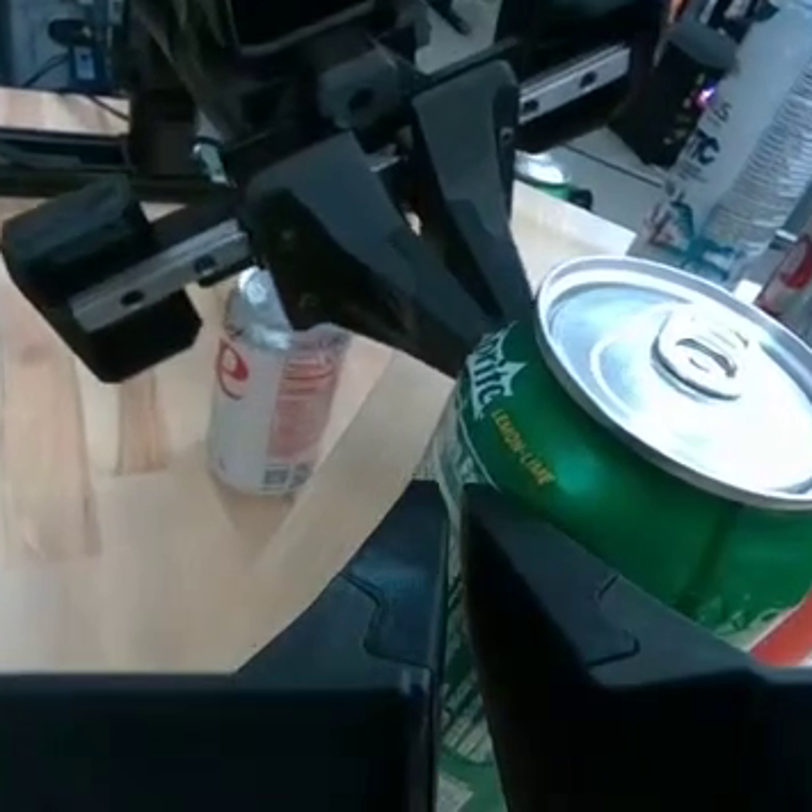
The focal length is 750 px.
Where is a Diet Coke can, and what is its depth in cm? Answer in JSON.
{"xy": [277, 364], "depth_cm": 34.3}
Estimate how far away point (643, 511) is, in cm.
9.7
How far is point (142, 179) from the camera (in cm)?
59.1
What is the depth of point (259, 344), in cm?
33.9
